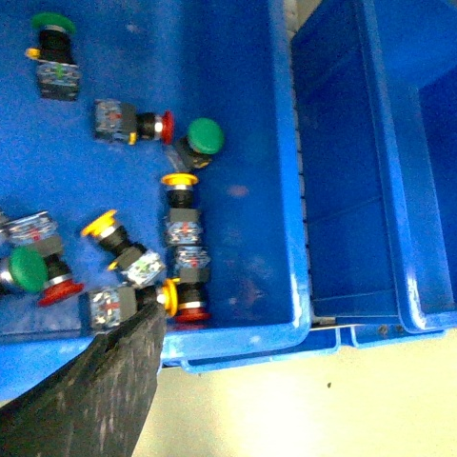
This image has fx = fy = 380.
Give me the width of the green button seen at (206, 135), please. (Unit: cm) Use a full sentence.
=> The span of the green button seen at (206, 135) from edge to edge is 3.8 centimeters.
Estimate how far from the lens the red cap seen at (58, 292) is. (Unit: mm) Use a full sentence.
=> From where the picture was taken, the red cap seen at (58, 292) is about 309 millimeters away.
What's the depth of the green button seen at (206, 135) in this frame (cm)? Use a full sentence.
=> From where the picture was taken, the green button seen at (206, 135) is about 38.6 centimeters away.
